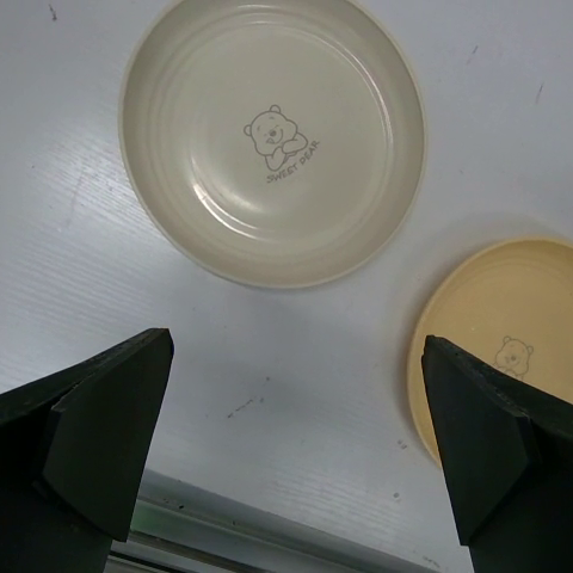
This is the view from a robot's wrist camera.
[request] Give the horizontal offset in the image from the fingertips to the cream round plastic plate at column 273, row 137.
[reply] 22 millimeters left
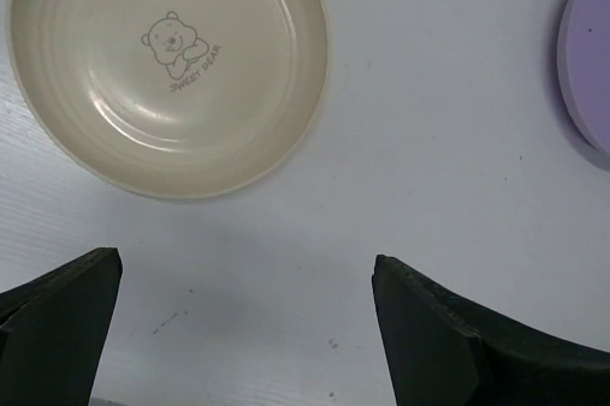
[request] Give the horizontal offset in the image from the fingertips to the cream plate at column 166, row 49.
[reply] 59 millimeters left
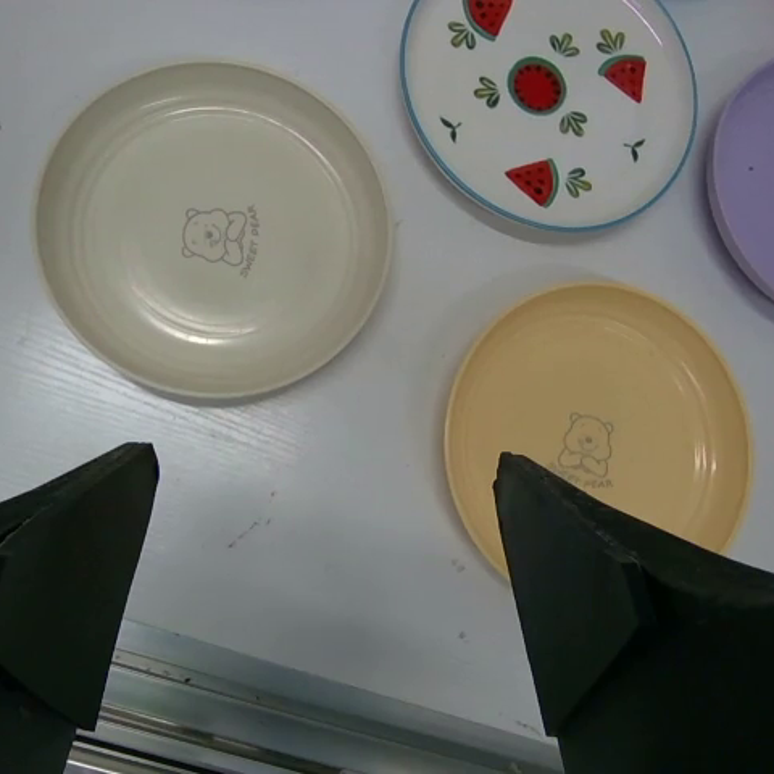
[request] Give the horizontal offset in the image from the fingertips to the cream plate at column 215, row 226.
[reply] 74 millimeters left
